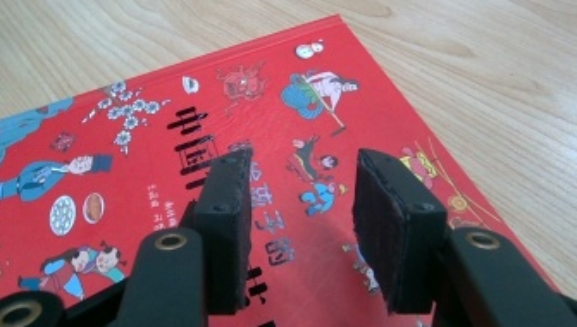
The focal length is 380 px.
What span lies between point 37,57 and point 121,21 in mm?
53

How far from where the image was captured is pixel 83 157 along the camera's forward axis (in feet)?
0.504

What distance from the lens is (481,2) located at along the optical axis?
0.690ft

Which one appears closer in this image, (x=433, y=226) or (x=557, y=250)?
(x=433, y=226)

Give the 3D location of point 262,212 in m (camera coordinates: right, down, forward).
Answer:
(-0.009, 0.018, 0.134)

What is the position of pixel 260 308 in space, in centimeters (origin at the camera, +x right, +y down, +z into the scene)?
(-0.9, 4.5, 11.6)

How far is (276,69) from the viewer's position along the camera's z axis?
6.90 inches

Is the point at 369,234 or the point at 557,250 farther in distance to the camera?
the point at 557,250

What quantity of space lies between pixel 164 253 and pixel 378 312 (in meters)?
0.077

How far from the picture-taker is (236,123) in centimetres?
15.8

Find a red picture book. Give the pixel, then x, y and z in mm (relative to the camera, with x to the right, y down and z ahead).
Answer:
(81, 176), at (-84, 5, 148)

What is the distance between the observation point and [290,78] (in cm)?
17.1

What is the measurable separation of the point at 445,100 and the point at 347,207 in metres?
0.077

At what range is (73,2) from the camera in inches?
9.48

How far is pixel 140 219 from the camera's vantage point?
0.136m

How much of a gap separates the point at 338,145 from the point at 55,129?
125 mm

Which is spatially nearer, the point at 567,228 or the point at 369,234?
the point at 369,234

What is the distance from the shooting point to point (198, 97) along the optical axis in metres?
0.169
